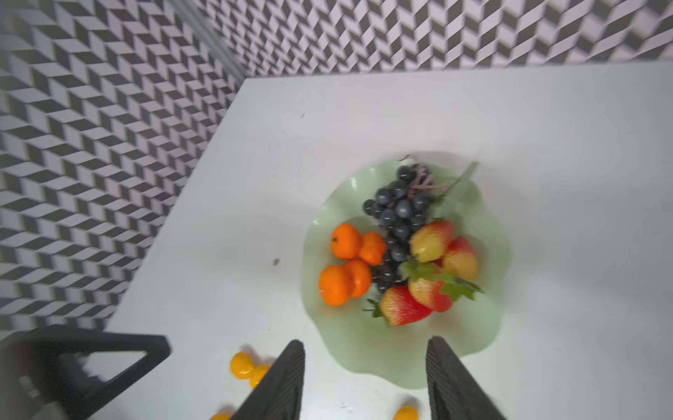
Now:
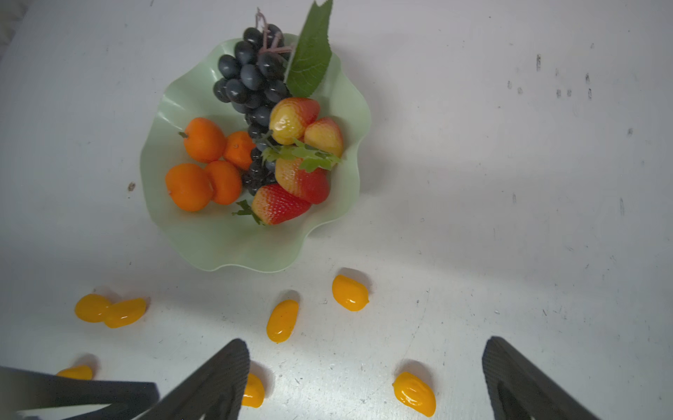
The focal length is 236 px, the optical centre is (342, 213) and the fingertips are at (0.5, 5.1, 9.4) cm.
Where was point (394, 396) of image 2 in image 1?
out of view
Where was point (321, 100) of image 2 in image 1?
[453, 216]
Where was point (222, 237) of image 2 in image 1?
[357, 335]
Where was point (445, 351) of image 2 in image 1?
out of view
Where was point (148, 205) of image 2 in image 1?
[302, 297]
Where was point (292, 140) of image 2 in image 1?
[432, 261]
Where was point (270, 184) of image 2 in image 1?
[398, 288]
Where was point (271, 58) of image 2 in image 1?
[426, 198]
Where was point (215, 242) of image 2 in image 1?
[352, 341]
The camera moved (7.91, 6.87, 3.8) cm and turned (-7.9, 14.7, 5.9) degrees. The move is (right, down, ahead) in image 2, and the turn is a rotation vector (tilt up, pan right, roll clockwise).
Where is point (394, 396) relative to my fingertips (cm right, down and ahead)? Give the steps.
Match in image 1: out of view, so can't triangulate
Estimated depth: about 21.2 cm
Right of the camera: about 4.7 cm
Down from the camera: about 15.3 cm
From the fingertips = (right, down, depth) - fingertips = (4.7, 15.3, 21.2) - (0.5, 5.1, 9.4) = (4.2, 10.2, 11.8) cm
Is that point where the fingertips would close? no
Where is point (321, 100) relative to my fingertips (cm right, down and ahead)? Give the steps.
Match in image 1: (453, 216)
Lens distortion: small, but non-square pixels can throw off triangulation
Estimated depth: about 24.5 cm
Right of the camera: about -2.2 cm
Down from the camera: about -11.0 cm
From the fingertips = (right, down, depth) - fingertips = (-2.2, -11.0, 24.5) - (0.5, 5.1, 9.4) = (-2.7, -16.1, 15.1) cm
Is that point where the fingertips would close? no
